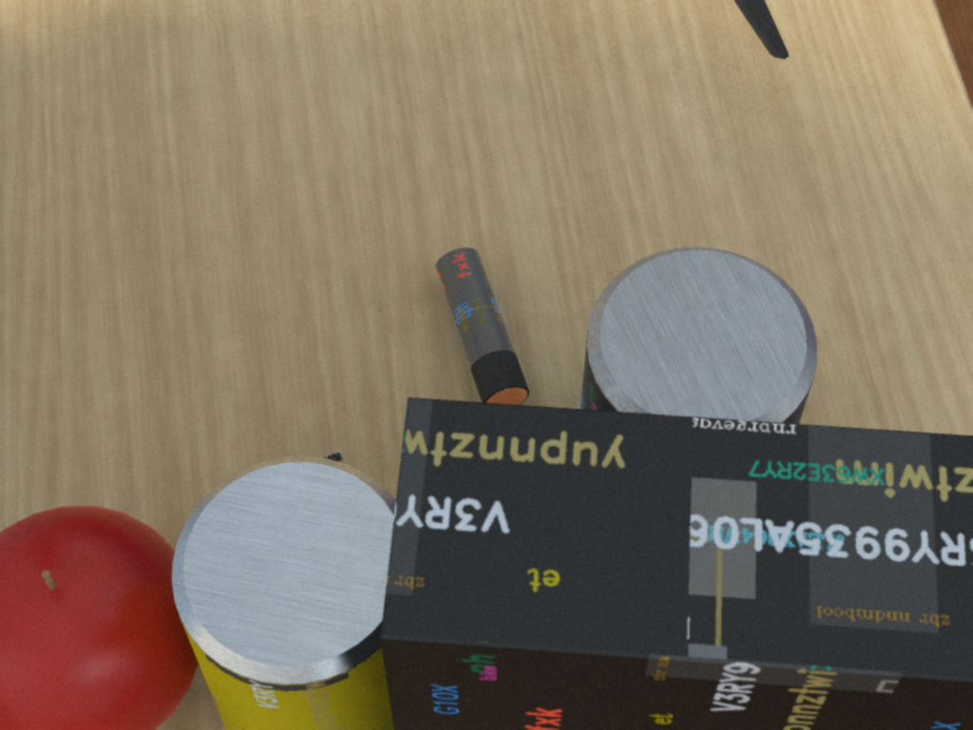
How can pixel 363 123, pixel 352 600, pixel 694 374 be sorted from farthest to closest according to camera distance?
pixel 363 123 > pixel 694 374 > pixel 352 600

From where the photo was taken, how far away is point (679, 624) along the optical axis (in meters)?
0.422

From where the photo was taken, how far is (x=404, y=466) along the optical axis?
44.3 cm

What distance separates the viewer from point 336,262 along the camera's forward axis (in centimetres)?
72.4

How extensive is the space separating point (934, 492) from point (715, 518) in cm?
5.4

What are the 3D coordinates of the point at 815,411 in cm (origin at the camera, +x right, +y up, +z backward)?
(12.5, -1.8, -69.0)

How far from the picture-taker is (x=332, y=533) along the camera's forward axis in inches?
21.50

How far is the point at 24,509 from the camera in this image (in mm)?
671

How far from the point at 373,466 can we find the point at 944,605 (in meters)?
0.296

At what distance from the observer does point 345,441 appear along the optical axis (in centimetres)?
68.5

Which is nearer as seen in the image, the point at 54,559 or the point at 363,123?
the point at 54,559

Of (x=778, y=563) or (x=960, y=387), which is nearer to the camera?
(x=778, y=563)

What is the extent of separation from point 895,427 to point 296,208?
253 millimetres

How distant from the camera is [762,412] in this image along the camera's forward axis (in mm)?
566

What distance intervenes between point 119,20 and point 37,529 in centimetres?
28.3

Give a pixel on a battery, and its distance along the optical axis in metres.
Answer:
(481, 328), 0.688 metres

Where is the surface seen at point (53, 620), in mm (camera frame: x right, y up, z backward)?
(-136, -80, -568)

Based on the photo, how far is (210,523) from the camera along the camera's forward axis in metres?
0.548
